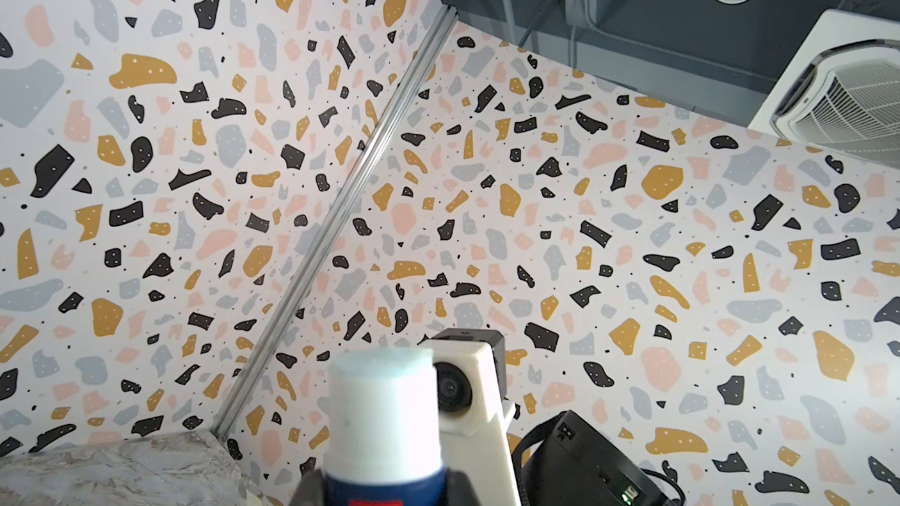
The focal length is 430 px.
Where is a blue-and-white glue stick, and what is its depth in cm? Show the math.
Position in the image: (383, 467)
Edge pixels: (325, 485), (444, 483)
Size in the image = sqrt((444 - 325)**2 + (485 - 483)**2) = 119 px
True size ~ 2.4 cm
Depth = focal length * true size / size in the image = 430 * 2.4 / 119 = 8.7 cm
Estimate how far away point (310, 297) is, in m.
0.89
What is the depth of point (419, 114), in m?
0.89
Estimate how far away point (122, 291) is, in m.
0.60
